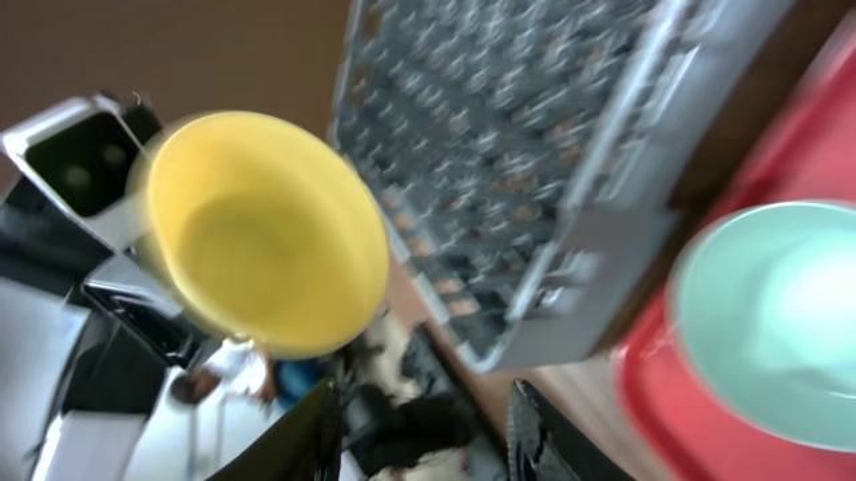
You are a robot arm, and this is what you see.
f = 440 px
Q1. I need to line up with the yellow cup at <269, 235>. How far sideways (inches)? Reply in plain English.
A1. Centering the tool tip on the yellow cup at <269, 235> calls for a sideways translation of 2.4 in left.

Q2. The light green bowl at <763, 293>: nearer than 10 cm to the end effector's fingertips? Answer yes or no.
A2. no

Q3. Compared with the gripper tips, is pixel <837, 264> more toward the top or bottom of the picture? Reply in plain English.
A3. Pixel <837, 264> is nearer the top of the picture than the gripper tips.

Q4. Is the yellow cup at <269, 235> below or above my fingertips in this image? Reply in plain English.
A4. The yellow cup at <269, 235> appears above the fingertips in the image.

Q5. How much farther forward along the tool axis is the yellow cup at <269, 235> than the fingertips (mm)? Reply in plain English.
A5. In the pointing direction, the distance still to close between the jaws and the yellow cup at <269, 235> is 84 mm.

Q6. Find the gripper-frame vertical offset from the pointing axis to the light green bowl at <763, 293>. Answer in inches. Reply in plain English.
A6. The TCP, moving up or down in the end effector's frame to center on the light green bowl at <763, 293>, needs to go 2.6 in down.

